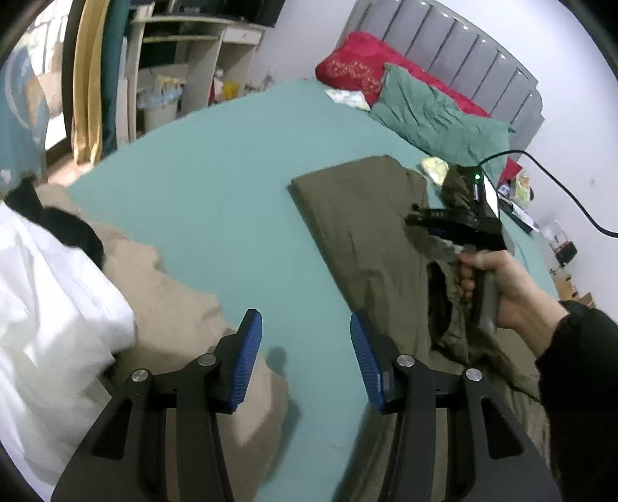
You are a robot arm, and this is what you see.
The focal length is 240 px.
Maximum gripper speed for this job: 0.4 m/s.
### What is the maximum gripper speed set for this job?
The maximum gripper speed is 0.4 m/s.

### distance camera the surface at (207, 339)
I need it in inches. No need to be exact.
about 4 inches

### What distance is the bed at (216, 185) from the camera at, in inches? No need to be exact.
about 11 inches

### What's the z-distance of the olive jacket at (359, 216) from the camera, in inches? No need to be exact.
about 11 inches

### Tell me the distance between the surface at (361, 83) and the olive jacket at (359, 216). I need it in inches. No need to be exact.
about 35 inches

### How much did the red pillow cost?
Can't tell from the photo.

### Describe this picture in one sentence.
A gripper with two dark blue-tipped fingers is held over a bed with a teal sheet, where an olive-green garment is laid out and a person's hand on the right holds a black handheld device.

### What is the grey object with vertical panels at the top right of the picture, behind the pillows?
It is the headboard of the bed.

